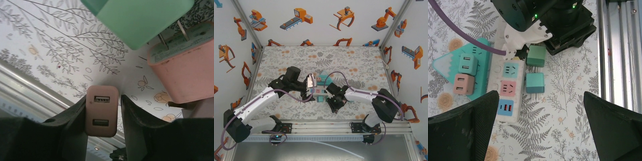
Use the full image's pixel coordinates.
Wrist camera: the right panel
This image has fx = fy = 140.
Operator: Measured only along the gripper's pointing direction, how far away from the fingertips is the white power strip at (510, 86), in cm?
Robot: 9.9cm
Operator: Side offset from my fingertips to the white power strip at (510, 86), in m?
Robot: left by 0.066m
